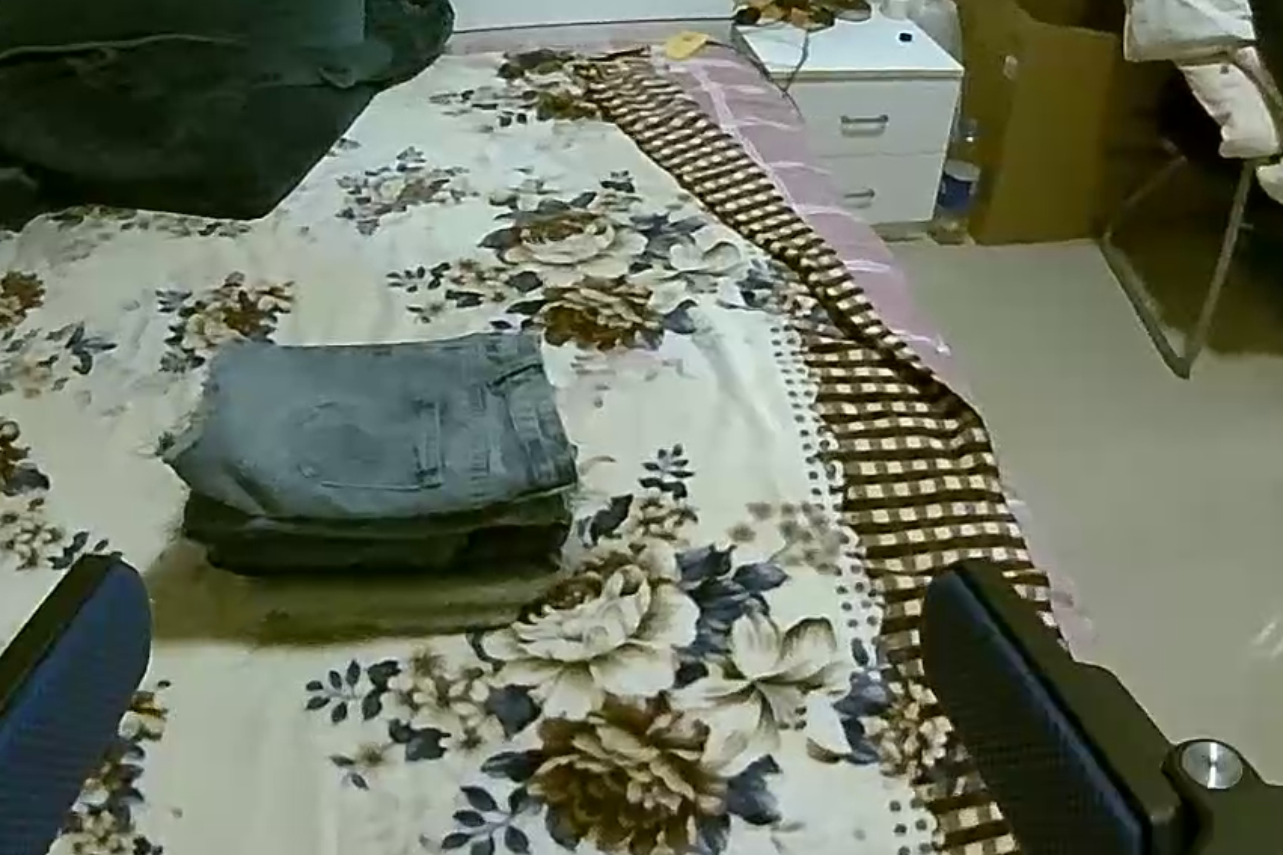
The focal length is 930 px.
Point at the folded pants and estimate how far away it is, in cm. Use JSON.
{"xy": [382, 442], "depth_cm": 80.7}
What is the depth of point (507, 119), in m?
1.679
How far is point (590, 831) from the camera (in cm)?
68.2
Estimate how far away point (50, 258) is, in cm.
136.5
